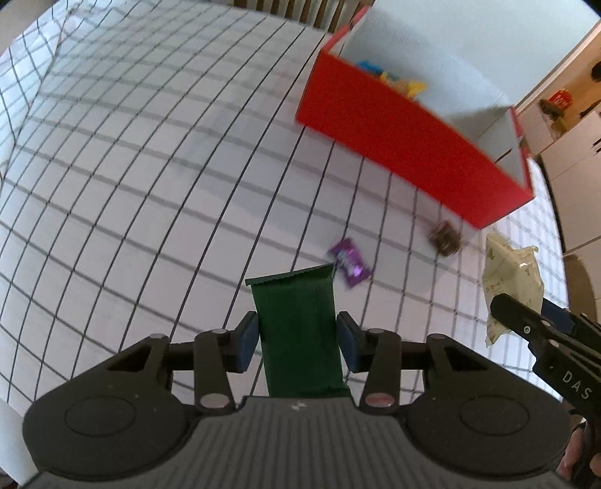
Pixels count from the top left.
<question>Give the depth of the surface at (247, 95) relative to the camera. No need to be exact. Reply in plain English.</question>
<answer>I'd estimate 305 millimetres.</answer>
<question>Is it the surface at (376, 37) or the plain dark green packet at (296, 323) that's closer to the camera? Reply in plain English.</question>
<answer>The nearer one is the plain dark green packet at (296, 323).</answer>
<question>Determine whether the surface at (345, 220) is positioned farther from the camera than the surface at (110, 339). Answer yes or no.</question>
<answer>yes</answer>
<question>For my depth test, please say which of the surface at (315, 81) and the surface at (202, 120) is the farther object. Reply in plain English.</question>
<answer>Looks like the surface at (202, 120).</answer>
<question>What distance separates the surface at (171, 182) from the camera? No need to be exact. Reply in plain English.</question>
<answer>Roughly 247 millimetres.</answer>
